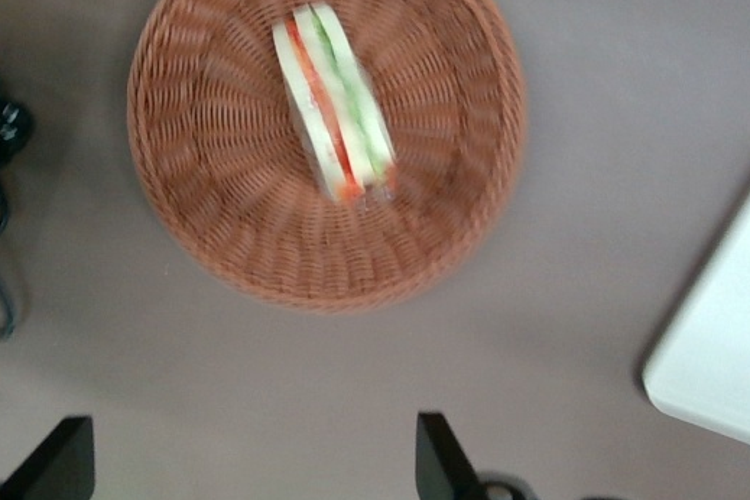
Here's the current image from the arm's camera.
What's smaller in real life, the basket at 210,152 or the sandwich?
The sandwich

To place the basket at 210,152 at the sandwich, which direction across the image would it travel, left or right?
Right

